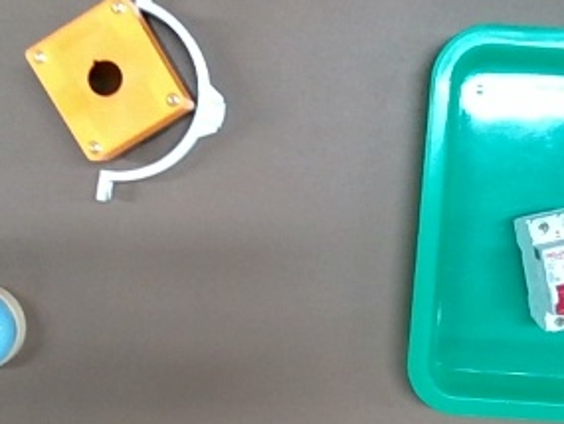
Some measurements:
camera depth of the breaker (centimetres) = 47.0
